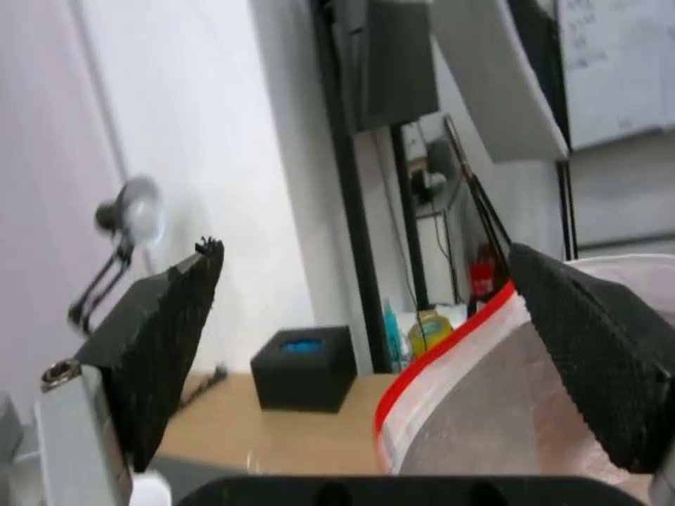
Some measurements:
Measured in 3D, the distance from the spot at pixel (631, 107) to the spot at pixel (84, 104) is 276.3cm.
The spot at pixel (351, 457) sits 58.7cm from the camera.
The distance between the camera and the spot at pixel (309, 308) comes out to 82.0cm.
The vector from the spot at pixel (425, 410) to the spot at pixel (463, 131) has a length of 264.8cm.
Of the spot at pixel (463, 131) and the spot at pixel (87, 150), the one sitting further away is the spot at pixel (463, 131).
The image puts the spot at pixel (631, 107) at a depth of 207.1cm.
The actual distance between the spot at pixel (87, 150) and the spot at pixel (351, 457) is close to 95.4cm.
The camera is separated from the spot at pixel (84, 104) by 93.3cm.
